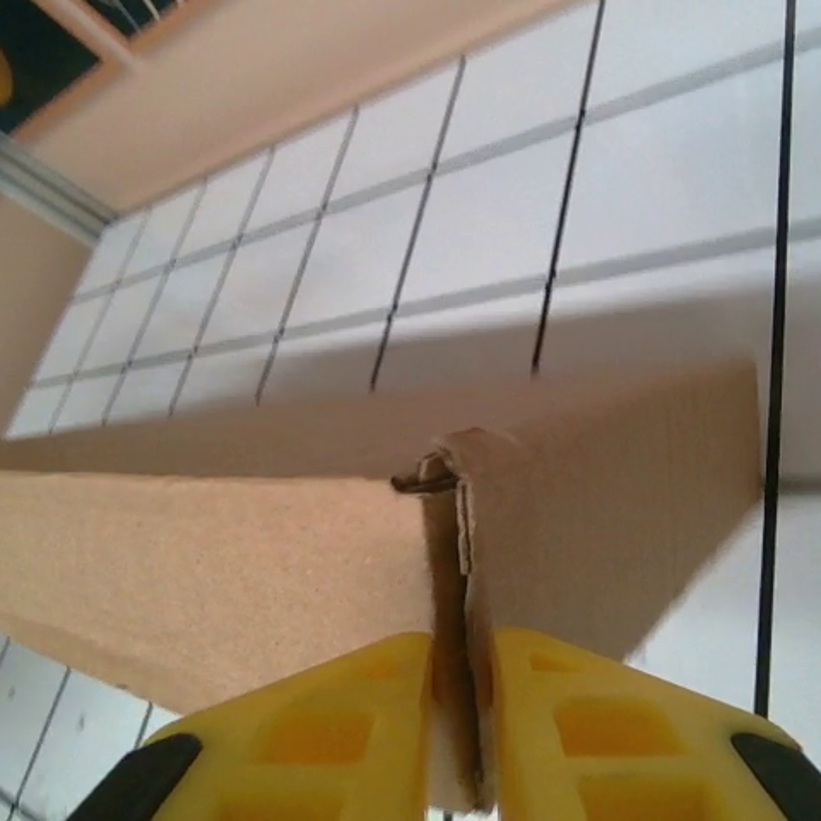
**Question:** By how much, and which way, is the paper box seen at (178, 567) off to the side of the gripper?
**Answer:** Left 5.5 cm.

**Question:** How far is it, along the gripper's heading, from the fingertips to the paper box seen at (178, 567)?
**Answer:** 3.6 cm.

